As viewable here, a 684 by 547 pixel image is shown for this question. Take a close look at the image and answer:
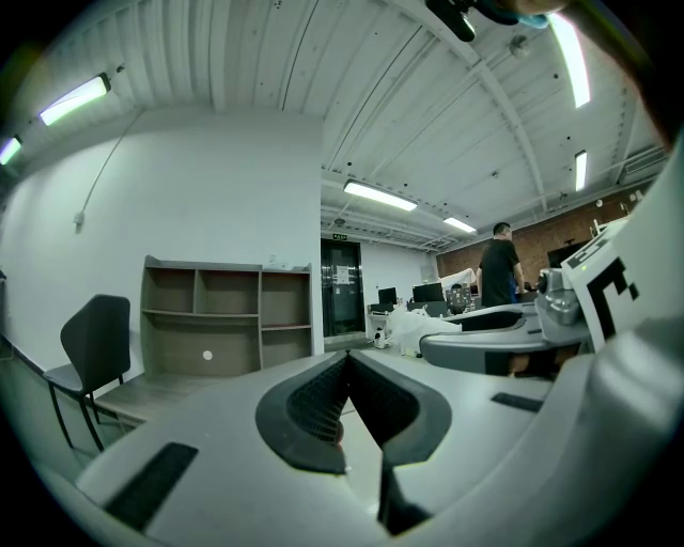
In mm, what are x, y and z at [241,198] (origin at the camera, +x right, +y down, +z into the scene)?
(-633, -463, 853)

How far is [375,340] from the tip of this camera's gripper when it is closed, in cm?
371.1

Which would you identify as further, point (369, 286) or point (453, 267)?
point (453, 267)

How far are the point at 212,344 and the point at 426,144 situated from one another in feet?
9.047

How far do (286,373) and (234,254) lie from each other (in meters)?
0.930

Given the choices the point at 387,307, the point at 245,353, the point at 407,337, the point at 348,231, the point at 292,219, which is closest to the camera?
the point at 407,337

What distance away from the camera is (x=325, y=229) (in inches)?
136.21

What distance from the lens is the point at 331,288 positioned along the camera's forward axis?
3.860 meters

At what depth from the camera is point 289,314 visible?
0.863m

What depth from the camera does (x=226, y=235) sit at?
0.789 m

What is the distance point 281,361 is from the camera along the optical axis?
79.3cm

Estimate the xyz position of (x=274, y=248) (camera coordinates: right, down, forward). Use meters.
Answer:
(-0.400, -0.141, 0.892)

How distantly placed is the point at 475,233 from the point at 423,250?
163.3 cm

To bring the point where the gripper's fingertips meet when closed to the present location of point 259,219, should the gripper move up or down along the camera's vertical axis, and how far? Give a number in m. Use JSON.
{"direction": "up", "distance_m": 0.373}

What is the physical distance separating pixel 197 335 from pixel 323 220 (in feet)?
10.156

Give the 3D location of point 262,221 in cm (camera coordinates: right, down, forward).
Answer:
(-48.4, -30.6, 88.8)

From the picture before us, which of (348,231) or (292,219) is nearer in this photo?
(292,219)

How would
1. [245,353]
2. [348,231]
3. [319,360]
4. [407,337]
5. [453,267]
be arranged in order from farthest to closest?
[453,267]
[348,231]
[245,353]
[407,337]
[319,360]

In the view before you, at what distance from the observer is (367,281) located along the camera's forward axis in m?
4.018

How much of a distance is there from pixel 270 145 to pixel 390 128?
130.9cm

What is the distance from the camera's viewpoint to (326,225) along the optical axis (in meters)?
3.548

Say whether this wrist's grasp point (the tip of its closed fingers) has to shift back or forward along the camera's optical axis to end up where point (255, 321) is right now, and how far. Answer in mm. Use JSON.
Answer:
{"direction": "forward", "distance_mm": 676}

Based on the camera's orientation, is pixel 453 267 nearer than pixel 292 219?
No

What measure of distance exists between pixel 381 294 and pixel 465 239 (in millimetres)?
3189

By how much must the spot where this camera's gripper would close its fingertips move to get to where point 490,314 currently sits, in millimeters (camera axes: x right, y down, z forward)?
(146, -9, 21)

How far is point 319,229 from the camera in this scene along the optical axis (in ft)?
3.397

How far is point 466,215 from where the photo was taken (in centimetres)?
313.1
